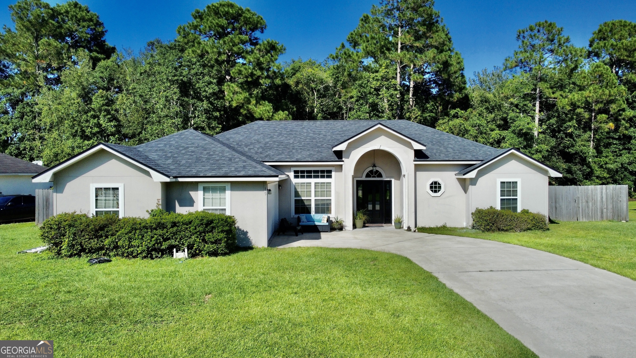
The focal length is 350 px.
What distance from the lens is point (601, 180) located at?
91.9 ft

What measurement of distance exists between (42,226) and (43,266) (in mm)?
1720

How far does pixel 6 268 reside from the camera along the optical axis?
9164mm

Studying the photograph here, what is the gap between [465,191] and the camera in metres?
16.4

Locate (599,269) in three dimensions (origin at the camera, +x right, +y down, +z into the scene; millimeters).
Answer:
(7294, 2344, 9086)

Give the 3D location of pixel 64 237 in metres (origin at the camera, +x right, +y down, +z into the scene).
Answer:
(-7.52, 1.75, 10.41)

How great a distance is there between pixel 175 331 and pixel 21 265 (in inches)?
280

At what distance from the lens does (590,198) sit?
61.6 feet

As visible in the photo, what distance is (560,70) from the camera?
27.2m

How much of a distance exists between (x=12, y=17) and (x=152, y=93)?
2292 cm

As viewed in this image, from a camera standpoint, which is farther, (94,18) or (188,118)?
(94,18)

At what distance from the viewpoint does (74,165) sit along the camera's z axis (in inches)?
456

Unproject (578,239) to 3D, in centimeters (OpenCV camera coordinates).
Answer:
(982, 228, 1324)

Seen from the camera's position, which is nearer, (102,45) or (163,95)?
(163,95)

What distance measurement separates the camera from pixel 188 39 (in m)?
31.8

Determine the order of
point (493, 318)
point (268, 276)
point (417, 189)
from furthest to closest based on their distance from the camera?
point (417, 189), point (268, 276), point (493, 318)

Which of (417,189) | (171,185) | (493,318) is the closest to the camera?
(493,318)

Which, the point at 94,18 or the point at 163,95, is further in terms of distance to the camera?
the point at 94,18

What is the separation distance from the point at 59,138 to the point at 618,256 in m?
32.8

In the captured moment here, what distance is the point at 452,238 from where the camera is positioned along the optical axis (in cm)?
1371

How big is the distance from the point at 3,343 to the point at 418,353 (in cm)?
591

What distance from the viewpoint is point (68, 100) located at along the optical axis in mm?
26031

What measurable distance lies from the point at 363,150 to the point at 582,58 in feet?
77.0
